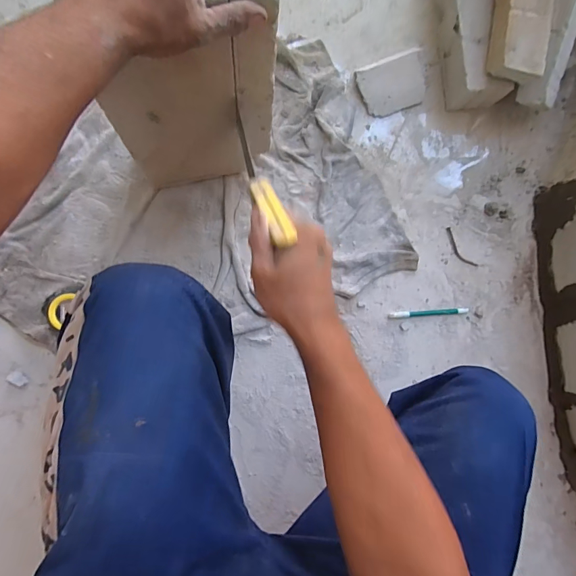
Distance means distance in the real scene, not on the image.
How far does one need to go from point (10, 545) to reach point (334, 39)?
1042mm

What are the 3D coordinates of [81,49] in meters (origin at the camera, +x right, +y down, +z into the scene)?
(-0.134, -0.155, 0.253)

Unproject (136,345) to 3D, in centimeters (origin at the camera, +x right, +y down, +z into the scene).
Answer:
(-14.3, 5.4, 36.5)

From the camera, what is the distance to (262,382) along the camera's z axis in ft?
2.195

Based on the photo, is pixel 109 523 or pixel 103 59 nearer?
pixel 103 59

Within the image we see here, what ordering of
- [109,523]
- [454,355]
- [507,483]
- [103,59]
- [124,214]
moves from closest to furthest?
[103,59] → [109,523] → [507,483] → [124,214] → [454,355]

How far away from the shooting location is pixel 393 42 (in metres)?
0.697

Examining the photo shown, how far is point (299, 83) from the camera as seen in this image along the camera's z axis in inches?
26.38

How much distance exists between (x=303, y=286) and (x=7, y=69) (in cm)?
24.5

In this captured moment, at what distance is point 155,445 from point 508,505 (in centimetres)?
36.4

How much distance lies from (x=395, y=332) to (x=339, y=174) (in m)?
0.297

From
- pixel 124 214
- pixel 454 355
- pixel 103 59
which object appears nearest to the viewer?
pixel 103 59

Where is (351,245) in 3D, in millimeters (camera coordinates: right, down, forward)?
(111, -75, 683)

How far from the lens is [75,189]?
0.625 metres

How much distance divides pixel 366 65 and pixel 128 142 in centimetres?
44.9

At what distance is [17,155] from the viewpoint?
0.218m

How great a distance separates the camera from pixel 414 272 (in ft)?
2.294

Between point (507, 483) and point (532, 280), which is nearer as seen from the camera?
point (507, 483)

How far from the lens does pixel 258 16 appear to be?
1.147 ft

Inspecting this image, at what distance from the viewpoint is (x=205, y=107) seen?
18.58 inches

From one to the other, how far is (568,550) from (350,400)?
2.356 ft

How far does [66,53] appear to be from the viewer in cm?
24.5

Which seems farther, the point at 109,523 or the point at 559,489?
the point at 559,489
